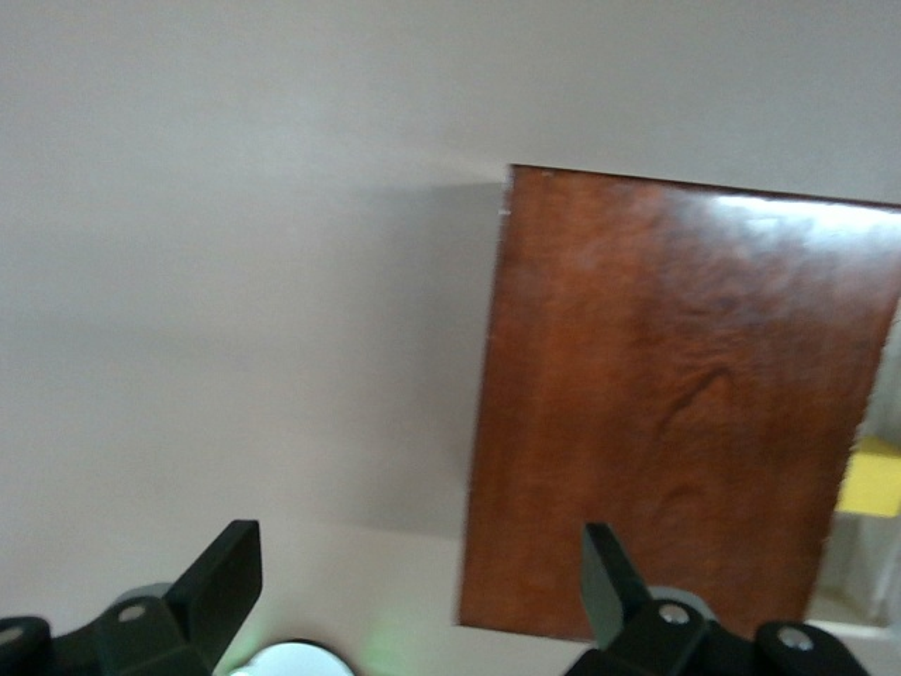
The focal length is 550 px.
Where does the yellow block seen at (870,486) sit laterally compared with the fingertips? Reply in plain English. The lateral offset of the yellow block seen at (870,486) from the gripper fingertips is 32.9 cm to the right.
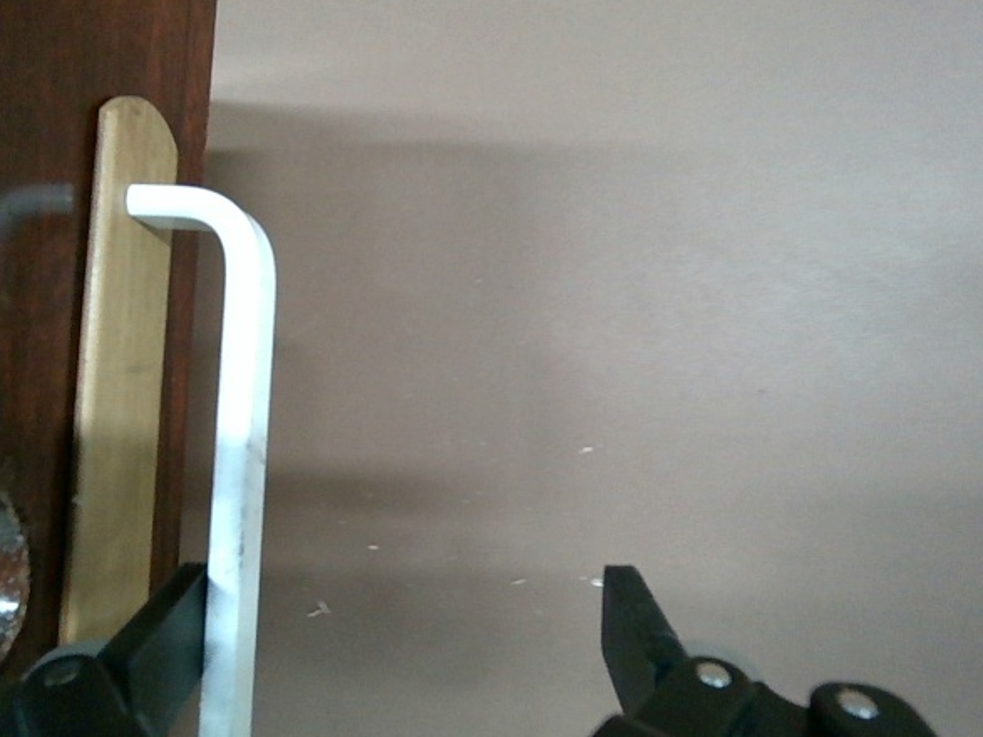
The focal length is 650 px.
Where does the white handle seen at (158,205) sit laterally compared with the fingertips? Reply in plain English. The lateral offset of the white handle seen at (158,205) from the gripper fingertips is 5.8 cm to the left.
